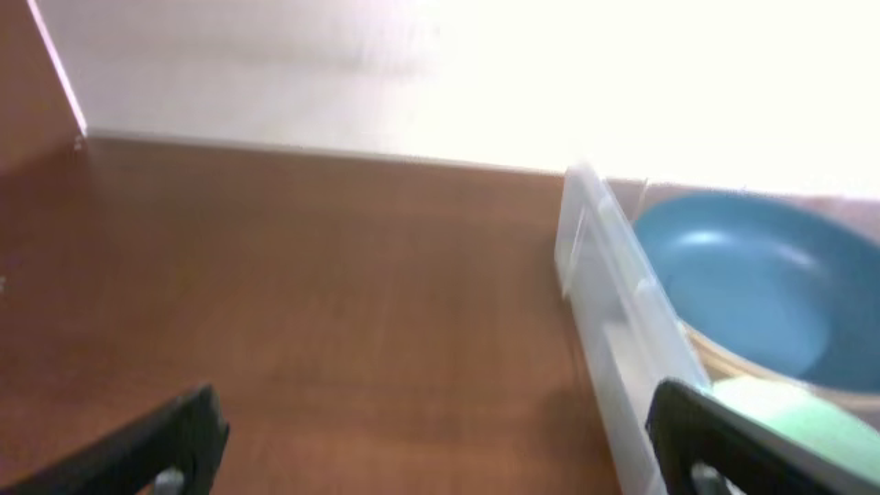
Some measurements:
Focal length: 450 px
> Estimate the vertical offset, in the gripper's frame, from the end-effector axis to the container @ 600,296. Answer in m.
0.109 down
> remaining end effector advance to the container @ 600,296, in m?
0.218
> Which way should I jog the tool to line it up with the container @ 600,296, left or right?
right
